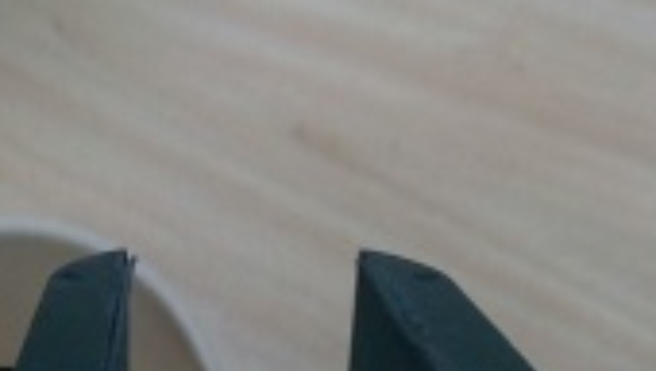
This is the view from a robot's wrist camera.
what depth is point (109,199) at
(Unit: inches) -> 9.1 inches
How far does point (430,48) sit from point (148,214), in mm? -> 107 millimetres
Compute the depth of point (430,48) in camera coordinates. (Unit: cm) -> 28.0 centimetres
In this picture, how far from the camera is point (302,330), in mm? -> 213 millimetres
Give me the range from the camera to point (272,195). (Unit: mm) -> 238 millimetres
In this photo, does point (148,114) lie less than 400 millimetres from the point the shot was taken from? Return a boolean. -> True
